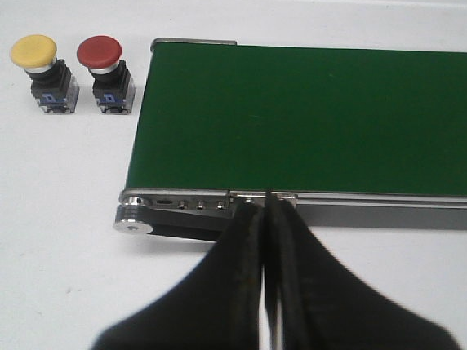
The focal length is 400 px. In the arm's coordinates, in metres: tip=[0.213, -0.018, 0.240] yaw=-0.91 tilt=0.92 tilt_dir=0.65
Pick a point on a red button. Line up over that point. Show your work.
Red button: at (100, 51)
Going straight down, the gripper lands at: (244, 340)
Error right in the picture ≈ -0.137 m
Error up in the picture ≈ 0.221 m
Picture right, in the arm's axes = (cos(yaw), sin(yaw)) = (cos(-0.91), sin(-0.91)) = (0.614, -0.790)
Picture up, in the arm's axes = (-sin(yaw), cos(yaw)) = (0.790, 0.614)
Move = error right * picture right + error up * picture up = -0.137 * (0.614, -0.790) + 0.221 * (0.790, 0.614) = (0.090, 0.244) m
Target = tip + move = (0.213, -0.018) + (0.090, 0.244) = (0.303, 0.226) m
Distance to move = sqrt(0.090^2 + 0.244^2) = 0.260 m
Lined up already (within 0.02 m)? 0.260 >= 0.02, so no
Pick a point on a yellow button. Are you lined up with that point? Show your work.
Yellow button: at (33, 51)
Going straight down, the gripper lands at: (244, 340)
Error right in the picture ≈ -0.195 m
Error up in the picture ≈ 0.217 m
Picture right, in the arm's axes = (cos(yaw), sin(yaw)) = (cos(-0.91), sin(-0.91)) = (0.614, -0.790)
Picture up, in the arm's axes = (-sin(yaw), cos(yaw)) = (0.790, 0.614)
Move = error right * picture right + error up * picture up = -0.195 * (0.614, -0.790) + 0.217 * (0.790, 0.614) = (0.052, 0.287) m
Target = tip + move = (0.213, -0.018) + (0.052, 0.287) = (0.265, 0.269) m
Distance to move = sqrt(0.052^2 + 0.287^2) = 0.292 m
Lined up (within 0.02 m)? 0.292 >= 0.02, so no
